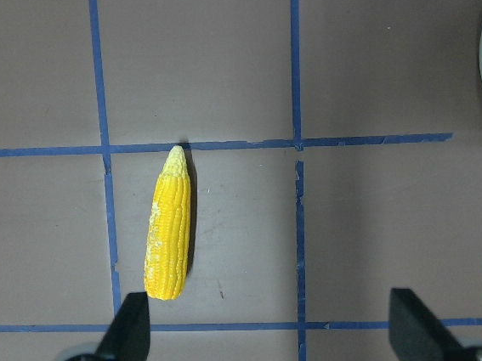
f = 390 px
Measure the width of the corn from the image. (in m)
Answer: Around 0.045m across.
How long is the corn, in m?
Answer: It's 0.181m long.
